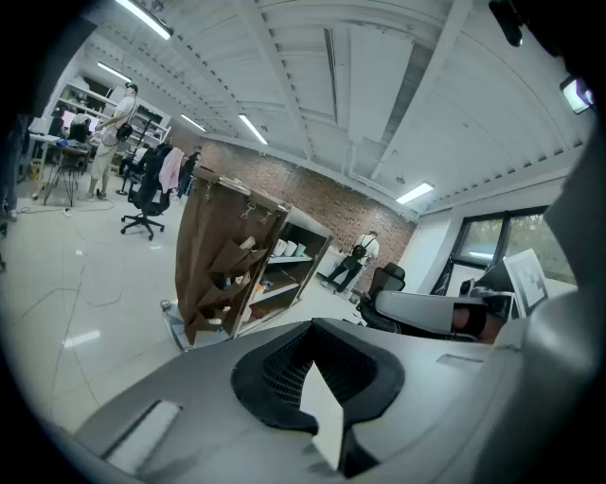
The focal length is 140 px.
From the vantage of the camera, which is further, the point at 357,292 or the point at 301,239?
the point at 357,292

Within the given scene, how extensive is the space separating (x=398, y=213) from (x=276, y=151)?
3738mm

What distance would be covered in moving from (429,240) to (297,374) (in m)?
3.585

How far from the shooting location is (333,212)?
3486mm

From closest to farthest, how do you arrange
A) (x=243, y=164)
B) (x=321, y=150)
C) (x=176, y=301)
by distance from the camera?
(x=176, y=301) → (x=321, y=150) → (x=243, y=164)

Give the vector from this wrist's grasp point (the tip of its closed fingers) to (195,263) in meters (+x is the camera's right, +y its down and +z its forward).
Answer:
(-0.393, 0.015, 0.317)

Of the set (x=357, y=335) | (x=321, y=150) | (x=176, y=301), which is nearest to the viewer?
(x=357, y=335)

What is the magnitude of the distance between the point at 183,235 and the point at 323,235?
3.094 feet

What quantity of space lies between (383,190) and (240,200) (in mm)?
3538

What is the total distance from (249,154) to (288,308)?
4.358m

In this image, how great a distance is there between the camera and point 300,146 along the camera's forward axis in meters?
3.175

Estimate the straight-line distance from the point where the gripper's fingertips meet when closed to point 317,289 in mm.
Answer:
2585

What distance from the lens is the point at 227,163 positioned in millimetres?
3777

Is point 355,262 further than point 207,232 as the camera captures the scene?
Yes

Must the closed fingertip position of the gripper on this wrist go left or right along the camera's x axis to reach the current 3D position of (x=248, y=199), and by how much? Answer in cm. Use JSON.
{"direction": "left", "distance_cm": 19.3}

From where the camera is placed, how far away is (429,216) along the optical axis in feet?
9.233

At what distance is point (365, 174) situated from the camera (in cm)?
299.3

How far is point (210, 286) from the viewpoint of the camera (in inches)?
18.33

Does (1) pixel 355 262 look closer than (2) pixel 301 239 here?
No

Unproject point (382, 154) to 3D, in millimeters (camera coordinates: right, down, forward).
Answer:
(1343, -1577, 2101)

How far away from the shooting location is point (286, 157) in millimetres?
3575

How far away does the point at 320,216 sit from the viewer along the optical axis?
11.543ft

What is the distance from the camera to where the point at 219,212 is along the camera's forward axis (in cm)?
41.1

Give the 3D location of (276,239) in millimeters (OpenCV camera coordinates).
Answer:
(-135, -20, 662)

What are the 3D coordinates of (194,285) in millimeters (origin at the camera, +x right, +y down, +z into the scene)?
(-419, 156, 450)

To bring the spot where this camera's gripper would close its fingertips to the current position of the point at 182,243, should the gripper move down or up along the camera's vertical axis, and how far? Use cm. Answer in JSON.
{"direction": "up", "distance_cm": 5.5}

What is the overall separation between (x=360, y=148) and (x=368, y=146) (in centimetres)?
20.2
